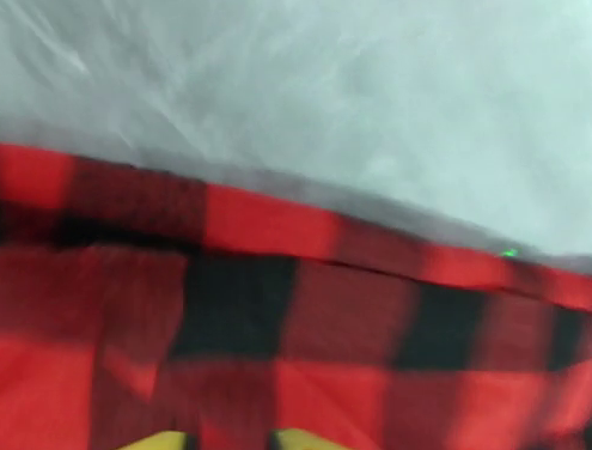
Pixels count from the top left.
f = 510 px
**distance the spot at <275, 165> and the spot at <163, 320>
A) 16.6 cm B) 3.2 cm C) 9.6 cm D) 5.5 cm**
D) 5.5 cm

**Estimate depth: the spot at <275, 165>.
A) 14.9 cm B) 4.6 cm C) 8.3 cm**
A) 14.9 cm

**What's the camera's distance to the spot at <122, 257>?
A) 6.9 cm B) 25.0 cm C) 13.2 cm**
C) 13.2 cm

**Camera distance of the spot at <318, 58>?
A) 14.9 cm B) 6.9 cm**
A) 14.9 cm

